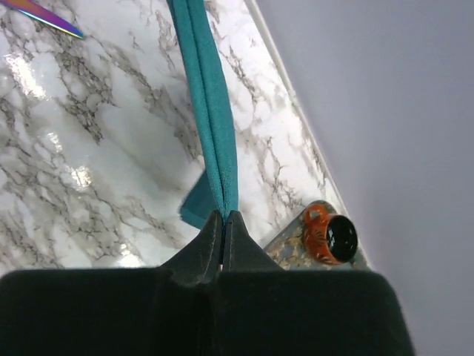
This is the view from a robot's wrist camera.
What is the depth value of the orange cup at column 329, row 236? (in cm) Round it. around 47 centimetres
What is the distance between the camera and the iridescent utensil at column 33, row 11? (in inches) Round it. around 14 inches
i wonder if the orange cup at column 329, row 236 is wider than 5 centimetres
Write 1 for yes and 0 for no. 1
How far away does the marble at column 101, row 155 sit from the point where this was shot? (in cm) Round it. around 36 centimetres
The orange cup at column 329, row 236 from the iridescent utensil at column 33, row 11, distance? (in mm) around 510 millimetres
